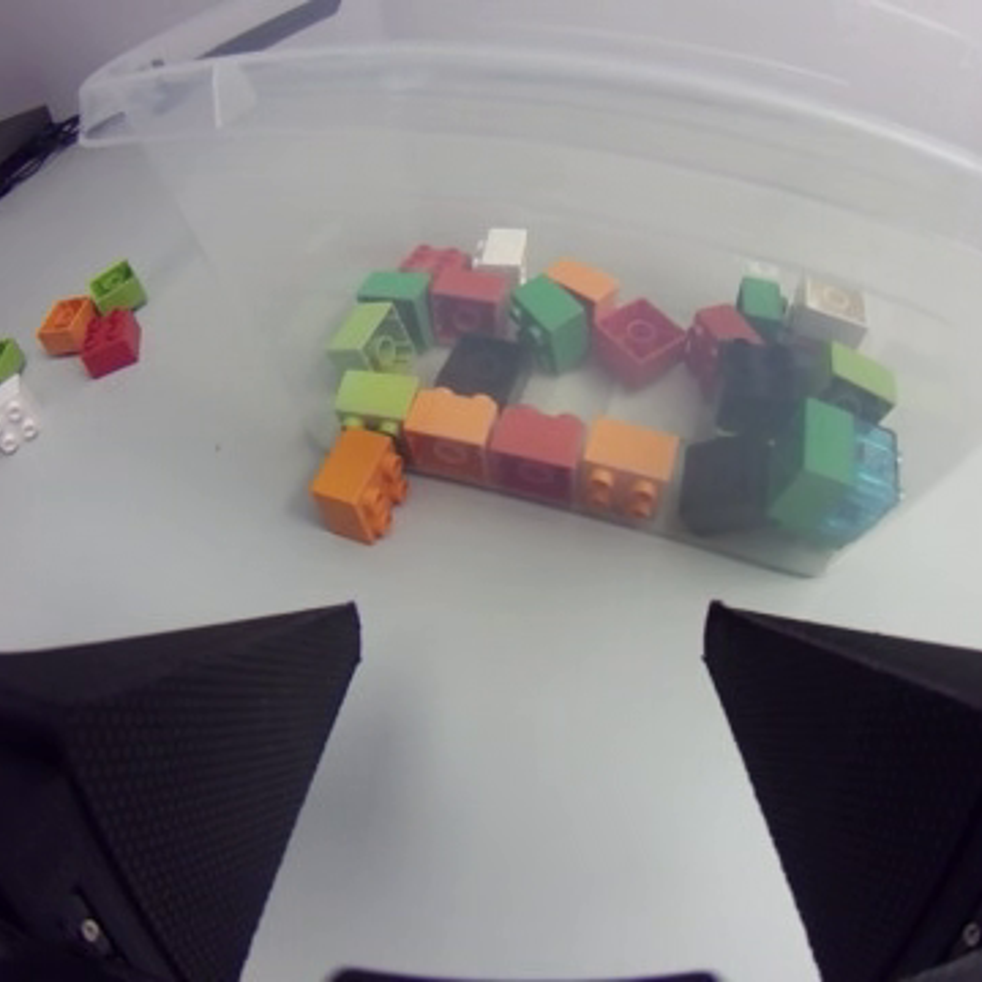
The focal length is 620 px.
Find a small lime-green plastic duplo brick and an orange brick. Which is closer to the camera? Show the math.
Small lime-green plastic duplo brick: pixel (118, 295), depth ≈ 30.8 cm
Orange brick: pixel (628, 451), depth ≈ 19.3 cm
Depths: 19.3 < 30.8
Closer: orange brick
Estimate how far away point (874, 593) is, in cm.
22.2
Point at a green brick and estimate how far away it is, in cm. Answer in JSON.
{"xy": [549, 315], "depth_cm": 15.3}
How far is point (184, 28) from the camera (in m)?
0.138
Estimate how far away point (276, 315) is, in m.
0.188
